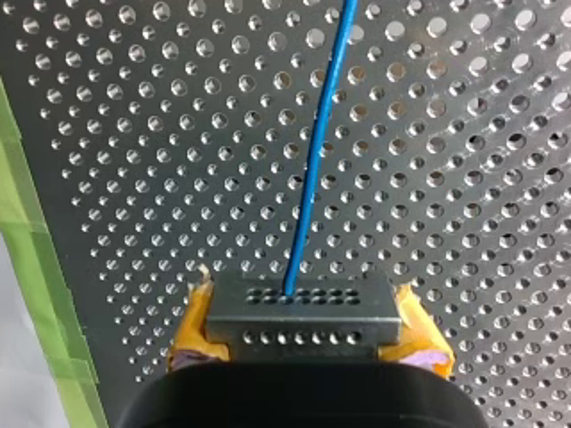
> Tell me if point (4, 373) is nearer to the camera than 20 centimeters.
no
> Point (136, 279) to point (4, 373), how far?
Looks like 19.6 centimeters.
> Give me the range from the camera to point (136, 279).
I'd say 38.3 centimeters.
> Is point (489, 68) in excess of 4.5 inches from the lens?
yes
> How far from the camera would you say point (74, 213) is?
The camera is 36.6 centimeters from point (74, 213).
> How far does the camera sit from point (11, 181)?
That's 36.4 centimeters.
